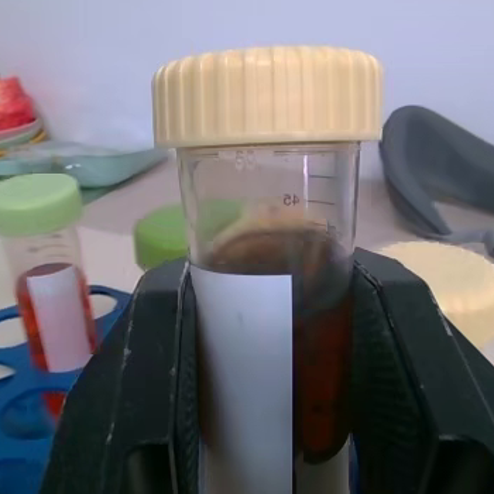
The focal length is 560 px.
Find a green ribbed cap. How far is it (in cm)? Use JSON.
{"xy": [30, 205], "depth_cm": 19.3}
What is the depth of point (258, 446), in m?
0.077
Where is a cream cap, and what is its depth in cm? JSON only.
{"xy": [277, 93], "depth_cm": 6.8}
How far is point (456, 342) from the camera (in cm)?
6.5
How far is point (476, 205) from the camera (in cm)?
43.8
